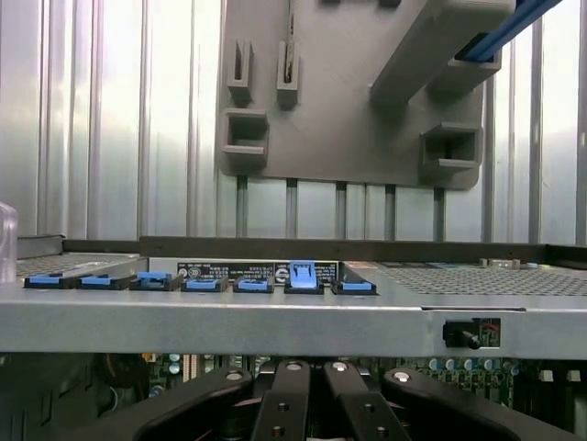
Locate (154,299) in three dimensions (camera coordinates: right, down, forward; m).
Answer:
(-0.047, 0.026, 0.122)

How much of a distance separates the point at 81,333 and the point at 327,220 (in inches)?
8.00

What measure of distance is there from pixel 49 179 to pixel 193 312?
0.780 feet

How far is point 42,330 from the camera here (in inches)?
4.62

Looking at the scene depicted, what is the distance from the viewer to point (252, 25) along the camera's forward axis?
28.2 cm

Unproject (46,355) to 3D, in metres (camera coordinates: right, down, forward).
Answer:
(-0.114, 0.060, 0.165)

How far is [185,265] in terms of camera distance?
271 mm

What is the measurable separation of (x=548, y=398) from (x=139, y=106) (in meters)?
0.387

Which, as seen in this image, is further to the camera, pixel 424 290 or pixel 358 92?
pixel 358 92

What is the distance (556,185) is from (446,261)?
11.7 cm

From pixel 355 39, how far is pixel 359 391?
274 mm

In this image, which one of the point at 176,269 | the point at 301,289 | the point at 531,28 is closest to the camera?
the point at 301,289

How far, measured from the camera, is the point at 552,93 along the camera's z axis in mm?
294

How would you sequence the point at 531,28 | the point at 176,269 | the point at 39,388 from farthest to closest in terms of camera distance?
the point at 531,28
the point at 176,269
the point at 39,388

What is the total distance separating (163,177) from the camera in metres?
0.288

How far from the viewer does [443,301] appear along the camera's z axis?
0.131m

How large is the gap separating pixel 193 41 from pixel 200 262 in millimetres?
176

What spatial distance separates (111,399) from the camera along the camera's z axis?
0.749 feet

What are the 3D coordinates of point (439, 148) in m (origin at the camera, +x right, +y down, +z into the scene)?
(0.113, -0.059, 0.276)

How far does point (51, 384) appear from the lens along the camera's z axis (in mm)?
169

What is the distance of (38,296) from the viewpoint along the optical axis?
124 millimetres

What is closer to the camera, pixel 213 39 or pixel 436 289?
pixel 436 289

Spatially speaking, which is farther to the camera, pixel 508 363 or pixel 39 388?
pixel 508 363
